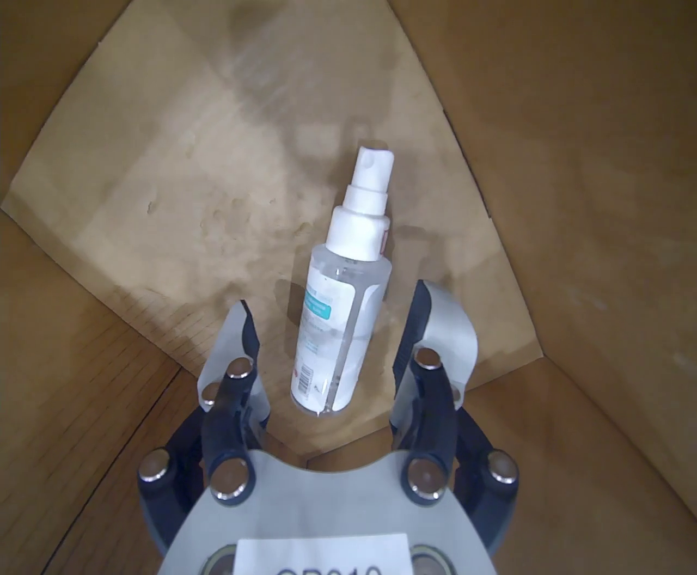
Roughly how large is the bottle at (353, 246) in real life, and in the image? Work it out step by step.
Physical size ≈ 13.4 cm
Edge pixels: (325, 414), (370, 149)
Size in the image = √((370 − 325)² + (414 − 149)²) = 269 px
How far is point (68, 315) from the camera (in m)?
0.138
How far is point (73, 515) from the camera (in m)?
0.102
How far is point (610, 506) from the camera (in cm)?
10.8
